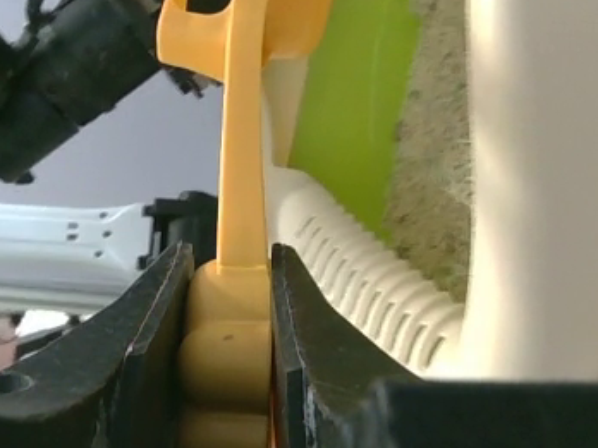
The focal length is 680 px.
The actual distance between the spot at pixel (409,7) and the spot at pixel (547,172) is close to 0.26 m.
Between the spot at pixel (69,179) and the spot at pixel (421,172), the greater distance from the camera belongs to the spot at pixel (69,179).
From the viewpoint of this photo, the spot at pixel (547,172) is 0.15 m away.
